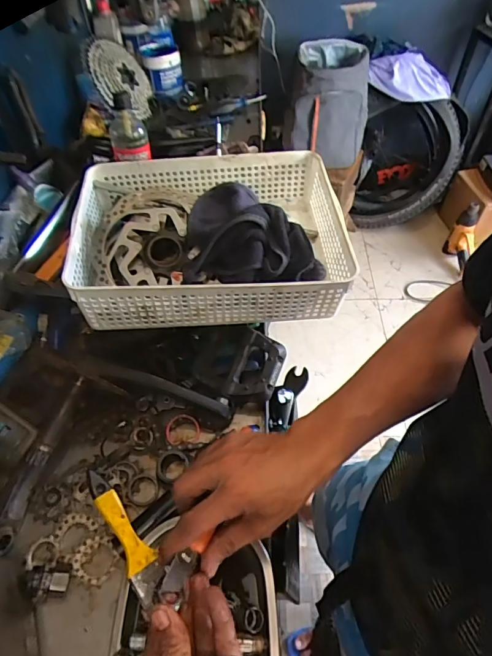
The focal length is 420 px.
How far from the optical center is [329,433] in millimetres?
390

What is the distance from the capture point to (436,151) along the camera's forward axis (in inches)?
71.34

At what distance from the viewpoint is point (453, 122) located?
168.5 centimetres

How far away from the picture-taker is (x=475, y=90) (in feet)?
5.712

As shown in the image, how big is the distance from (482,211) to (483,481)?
1.772 meters

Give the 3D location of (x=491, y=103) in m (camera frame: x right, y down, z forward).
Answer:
(0.971, -0.889, 1.643)

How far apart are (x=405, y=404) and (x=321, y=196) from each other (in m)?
0.314

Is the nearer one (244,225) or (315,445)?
(315,445)

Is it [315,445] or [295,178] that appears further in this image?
[295,178]

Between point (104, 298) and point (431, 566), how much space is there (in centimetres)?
38.2

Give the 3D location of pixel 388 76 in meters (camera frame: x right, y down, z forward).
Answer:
(0.534, -0.943, 1.557)

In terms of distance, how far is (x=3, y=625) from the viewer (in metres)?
0.369

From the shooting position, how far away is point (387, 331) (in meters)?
1.686

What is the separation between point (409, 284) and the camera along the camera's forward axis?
1.776 metres

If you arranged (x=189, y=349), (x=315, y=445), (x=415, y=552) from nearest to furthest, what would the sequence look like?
(x=415, y=552), (x=315, y=445), (x=189, y=349)

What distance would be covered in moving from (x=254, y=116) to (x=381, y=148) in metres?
1.121

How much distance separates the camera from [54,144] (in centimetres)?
77.5

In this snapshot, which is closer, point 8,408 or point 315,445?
point 315,445

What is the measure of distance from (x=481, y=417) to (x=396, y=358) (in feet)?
0.458

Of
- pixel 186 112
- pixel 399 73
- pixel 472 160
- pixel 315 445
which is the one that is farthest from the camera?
pixel 472 160

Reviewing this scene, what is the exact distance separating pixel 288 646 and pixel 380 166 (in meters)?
1.890

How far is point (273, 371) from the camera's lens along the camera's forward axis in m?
0.536

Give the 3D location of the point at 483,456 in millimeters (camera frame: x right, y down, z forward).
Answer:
(145, 78, 253)
